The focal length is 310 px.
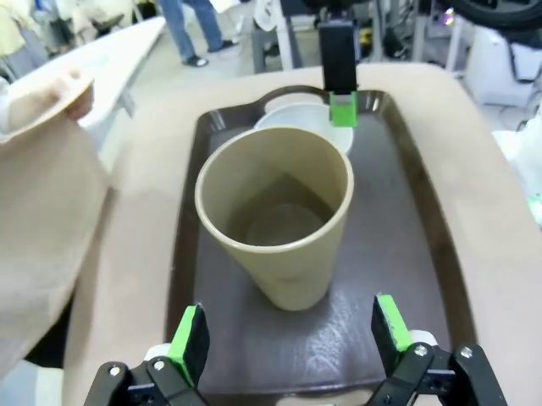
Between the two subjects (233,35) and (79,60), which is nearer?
(79,60)

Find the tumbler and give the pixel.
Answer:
(276, 222)

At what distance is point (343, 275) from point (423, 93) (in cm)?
34.5

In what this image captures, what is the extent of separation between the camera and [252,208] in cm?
22.9

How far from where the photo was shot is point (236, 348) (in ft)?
0.877

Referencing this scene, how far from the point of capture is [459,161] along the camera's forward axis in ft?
1.167

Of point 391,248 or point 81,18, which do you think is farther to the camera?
point 81,18

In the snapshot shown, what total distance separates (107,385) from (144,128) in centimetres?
48.3

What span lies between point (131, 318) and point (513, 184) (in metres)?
0.502

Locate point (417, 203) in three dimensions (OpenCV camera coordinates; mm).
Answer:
(167, -4, 325)

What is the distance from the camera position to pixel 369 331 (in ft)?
0.847

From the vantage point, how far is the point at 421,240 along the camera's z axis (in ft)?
0.991

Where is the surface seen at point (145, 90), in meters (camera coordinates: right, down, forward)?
(-1.067, -0.999, 2.354)

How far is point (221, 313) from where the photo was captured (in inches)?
11.39

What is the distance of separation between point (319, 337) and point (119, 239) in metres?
0.269

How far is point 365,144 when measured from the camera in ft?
1.276

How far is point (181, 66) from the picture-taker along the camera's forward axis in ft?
8.163

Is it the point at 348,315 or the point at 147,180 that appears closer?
the point at 348,315
